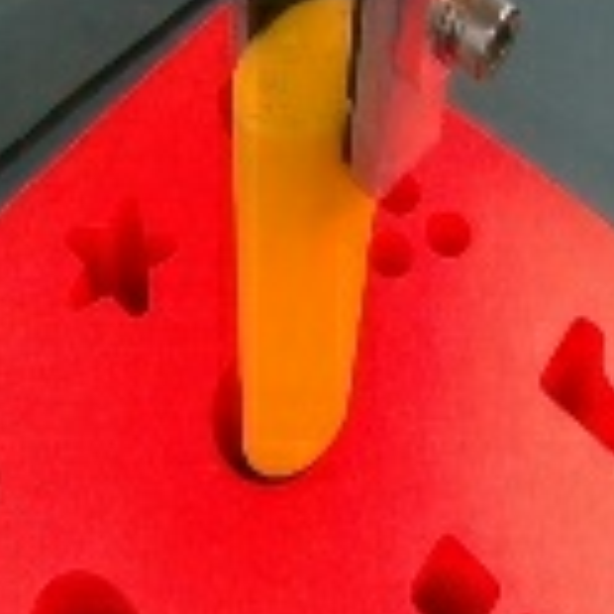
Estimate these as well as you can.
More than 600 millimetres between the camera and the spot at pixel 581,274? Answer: No
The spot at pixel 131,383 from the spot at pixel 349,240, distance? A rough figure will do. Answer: 96 millimetres
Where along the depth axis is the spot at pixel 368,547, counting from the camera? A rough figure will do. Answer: 210 millimetres
